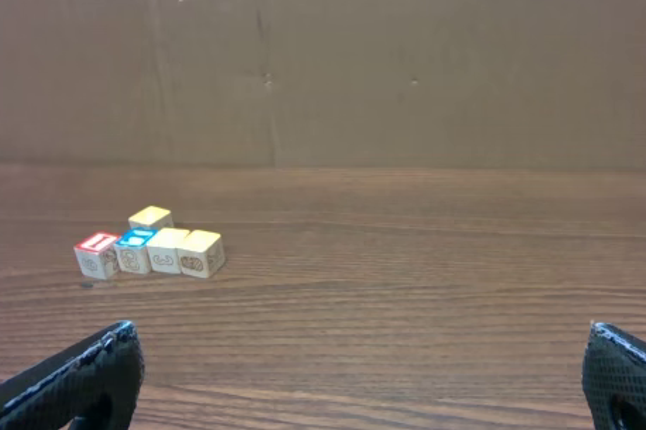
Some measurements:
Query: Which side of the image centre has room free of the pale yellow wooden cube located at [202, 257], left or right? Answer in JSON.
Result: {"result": "right"}
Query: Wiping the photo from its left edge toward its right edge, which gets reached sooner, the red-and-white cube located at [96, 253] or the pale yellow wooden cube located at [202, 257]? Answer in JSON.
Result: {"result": "the red-and-white cube"}
